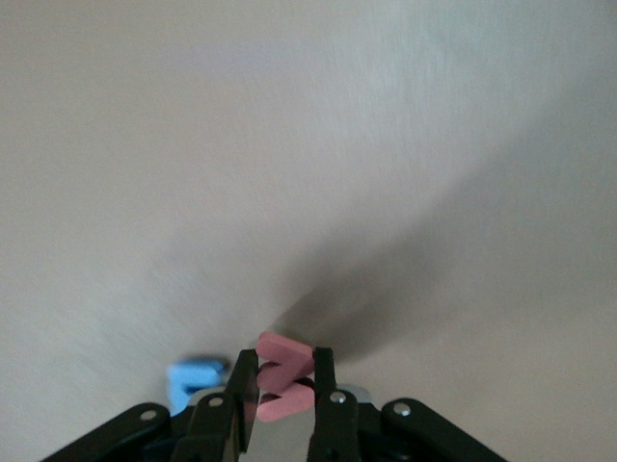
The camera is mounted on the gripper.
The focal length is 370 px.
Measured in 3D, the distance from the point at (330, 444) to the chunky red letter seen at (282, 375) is 7 centimetres.
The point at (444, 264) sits 17 centimetres from the camera.
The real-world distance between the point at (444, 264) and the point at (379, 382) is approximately 6 centimetres.
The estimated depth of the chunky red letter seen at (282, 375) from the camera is 16 centimetres.
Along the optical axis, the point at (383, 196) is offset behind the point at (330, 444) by 8 centimetres.
